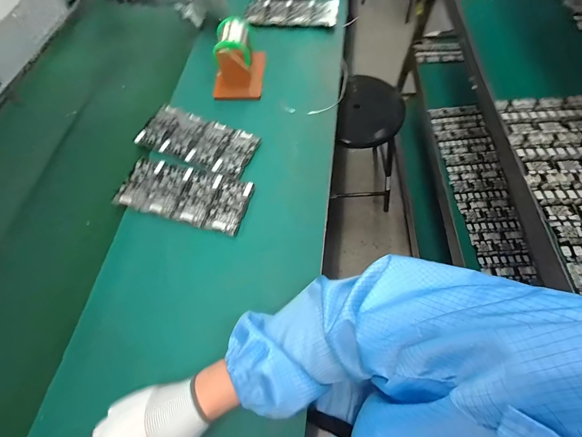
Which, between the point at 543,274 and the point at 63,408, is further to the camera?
the point at 543,274

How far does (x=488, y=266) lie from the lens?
73.4 cm

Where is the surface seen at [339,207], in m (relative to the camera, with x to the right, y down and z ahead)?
(0.199, -0.046, 1.190)

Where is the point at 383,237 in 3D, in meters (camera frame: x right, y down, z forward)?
(0.394, 0.083, 1.220)

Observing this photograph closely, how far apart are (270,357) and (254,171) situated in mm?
329

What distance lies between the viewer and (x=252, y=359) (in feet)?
1.053

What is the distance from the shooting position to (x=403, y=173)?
118.5 centimetres

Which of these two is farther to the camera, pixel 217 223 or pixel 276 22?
pixel 276 22

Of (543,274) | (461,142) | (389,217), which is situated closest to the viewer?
(543,274)

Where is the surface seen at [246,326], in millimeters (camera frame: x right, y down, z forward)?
(-55, 130, 340)

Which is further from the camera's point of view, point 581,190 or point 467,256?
point 467,256

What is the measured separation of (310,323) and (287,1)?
2.549 ft

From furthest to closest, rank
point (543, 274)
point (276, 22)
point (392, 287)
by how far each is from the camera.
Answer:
1. point (276, 22)
2. point (543, 274)
3. point (392, 287)

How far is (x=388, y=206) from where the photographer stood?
1.264 m

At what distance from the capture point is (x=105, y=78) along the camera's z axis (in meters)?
0.683

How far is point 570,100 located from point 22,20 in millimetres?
1007

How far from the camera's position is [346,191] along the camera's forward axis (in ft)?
4.364

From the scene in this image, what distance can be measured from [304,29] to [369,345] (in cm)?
69.9

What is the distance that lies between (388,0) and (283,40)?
1.612 metres

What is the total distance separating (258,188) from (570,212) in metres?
0.549

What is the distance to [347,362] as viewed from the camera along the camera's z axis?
32.7cm

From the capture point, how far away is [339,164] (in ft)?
4.303

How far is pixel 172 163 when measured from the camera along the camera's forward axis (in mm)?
511
